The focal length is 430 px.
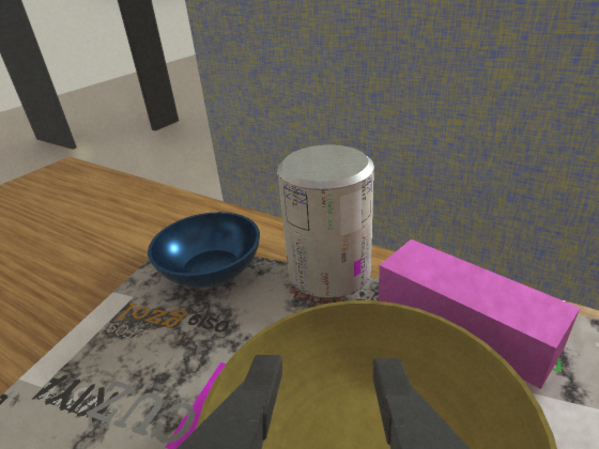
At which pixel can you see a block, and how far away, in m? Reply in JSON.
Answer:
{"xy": [481, 306], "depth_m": 0.289}

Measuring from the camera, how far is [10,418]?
0.287 metres

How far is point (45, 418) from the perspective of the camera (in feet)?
0.936

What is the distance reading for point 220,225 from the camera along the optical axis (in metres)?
0.432

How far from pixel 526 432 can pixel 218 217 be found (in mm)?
310

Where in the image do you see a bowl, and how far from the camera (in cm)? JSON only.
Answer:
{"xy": [344, 409], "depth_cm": 27.0}

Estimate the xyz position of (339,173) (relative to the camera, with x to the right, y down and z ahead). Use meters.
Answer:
(0.029, -0.037, 0.313)

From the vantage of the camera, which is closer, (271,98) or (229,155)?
(271,98)

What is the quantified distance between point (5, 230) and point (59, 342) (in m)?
0.232

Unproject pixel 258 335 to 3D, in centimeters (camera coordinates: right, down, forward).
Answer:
(-2.7, 7.2, 28.0)

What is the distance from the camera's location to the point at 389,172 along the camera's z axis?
2.426 feet

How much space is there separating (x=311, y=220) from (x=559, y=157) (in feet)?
1.445

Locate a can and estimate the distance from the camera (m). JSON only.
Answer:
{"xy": [327, 218], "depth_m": 0.316}

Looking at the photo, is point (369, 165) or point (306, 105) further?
point (306, 105)

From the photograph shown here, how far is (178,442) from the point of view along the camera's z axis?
26.4cm

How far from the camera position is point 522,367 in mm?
279

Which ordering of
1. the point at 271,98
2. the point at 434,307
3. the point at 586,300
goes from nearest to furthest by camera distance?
the point at 434,307, the point at 586,300, the point at 271,98

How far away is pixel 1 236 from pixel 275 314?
34.7 cm

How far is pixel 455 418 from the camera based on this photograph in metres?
0.254

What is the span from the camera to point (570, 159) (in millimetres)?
575
